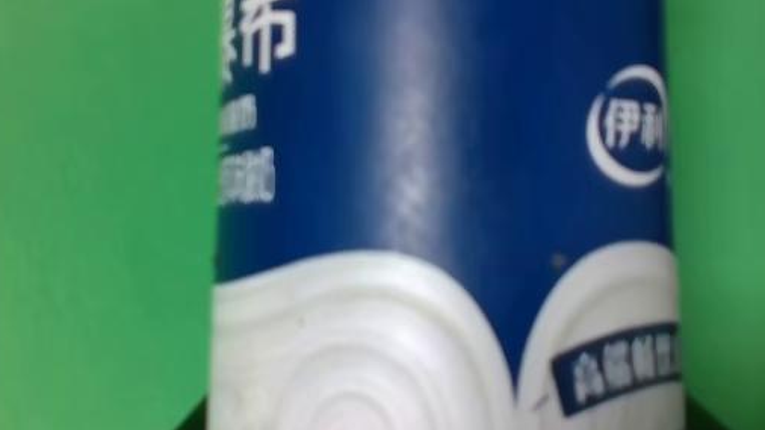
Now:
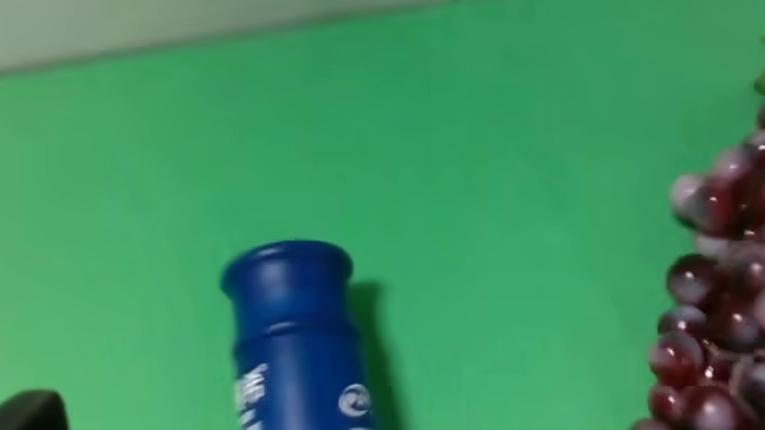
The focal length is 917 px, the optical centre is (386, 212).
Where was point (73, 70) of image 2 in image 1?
out of view
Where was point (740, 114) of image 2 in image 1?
out of view
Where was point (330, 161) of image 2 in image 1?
out of view
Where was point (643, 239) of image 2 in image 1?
out of view
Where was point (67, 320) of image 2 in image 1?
out of view
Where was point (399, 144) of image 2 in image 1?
out of view
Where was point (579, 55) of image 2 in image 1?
out of view
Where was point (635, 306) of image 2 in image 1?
out of view
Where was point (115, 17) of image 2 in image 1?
out of view
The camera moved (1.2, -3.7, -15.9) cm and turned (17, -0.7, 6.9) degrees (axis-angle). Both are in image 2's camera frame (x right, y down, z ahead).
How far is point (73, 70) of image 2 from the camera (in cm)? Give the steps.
Same point in image 1: out of view, so can't triangulate
Depth by eye ≈ 48.3 cm
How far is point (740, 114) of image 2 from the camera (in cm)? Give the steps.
Same point in image 1: out of view, so can't triangulate
Depth by eye ≈ 43.8 cm
